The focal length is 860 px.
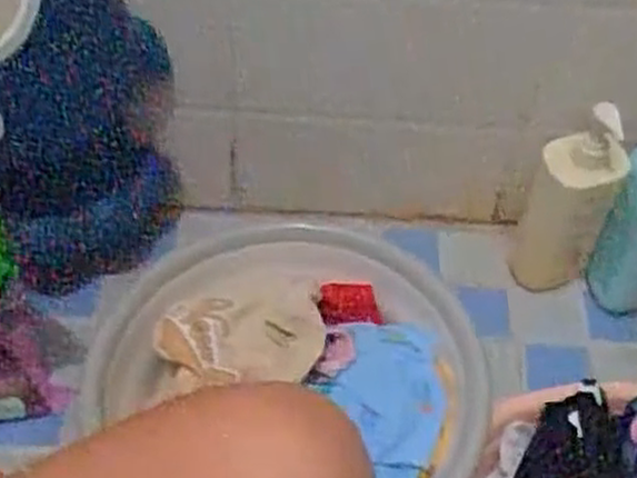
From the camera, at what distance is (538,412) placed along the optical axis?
2.529 feet

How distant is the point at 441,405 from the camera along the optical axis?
793mm

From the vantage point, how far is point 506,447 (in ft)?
2.543

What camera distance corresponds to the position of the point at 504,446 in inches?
30.52

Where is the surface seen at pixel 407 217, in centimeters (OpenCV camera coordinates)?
(11.1, -2.7, 106.1)

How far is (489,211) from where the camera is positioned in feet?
3.334

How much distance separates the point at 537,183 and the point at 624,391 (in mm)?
277

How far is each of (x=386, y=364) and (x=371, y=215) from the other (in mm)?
300

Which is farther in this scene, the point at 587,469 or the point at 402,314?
the point at 402,314

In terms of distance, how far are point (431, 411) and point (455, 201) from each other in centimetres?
31.5

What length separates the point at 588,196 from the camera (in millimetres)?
936

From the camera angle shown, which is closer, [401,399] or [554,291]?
[401,399]

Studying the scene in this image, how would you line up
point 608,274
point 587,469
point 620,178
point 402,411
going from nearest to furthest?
1. point 587,469
2. point 402,411
3. point 620,178
4. point 608,274

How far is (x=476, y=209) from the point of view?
1.017m

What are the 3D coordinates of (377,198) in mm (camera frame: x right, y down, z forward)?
(73, -50, 1052)

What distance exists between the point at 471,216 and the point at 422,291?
233mm

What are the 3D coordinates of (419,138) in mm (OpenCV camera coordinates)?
(115, -113, 962)

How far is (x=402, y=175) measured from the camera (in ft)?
3.330

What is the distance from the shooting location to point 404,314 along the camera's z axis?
82.9 centimetres

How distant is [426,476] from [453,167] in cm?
37.0

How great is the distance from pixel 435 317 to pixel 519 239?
24.3 cm

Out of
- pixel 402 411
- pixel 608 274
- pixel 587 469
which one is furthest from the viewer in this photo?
pixel 608 274

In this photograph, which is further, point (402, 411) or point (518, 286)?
point (518, 286)
